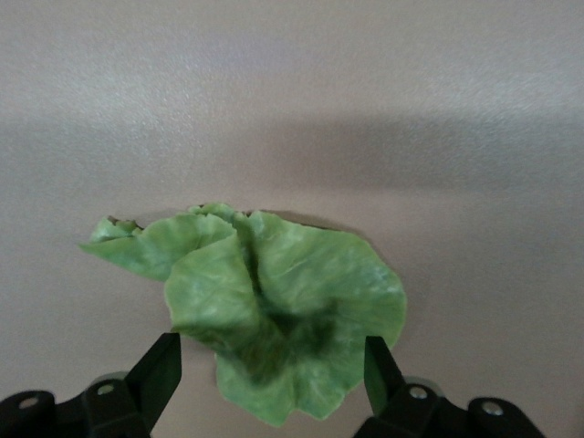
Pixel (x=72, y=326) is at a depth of 0.176 m.
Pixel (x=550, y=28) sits 0.142 m from the camera.
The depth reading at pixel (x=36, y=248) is 0.165 m.
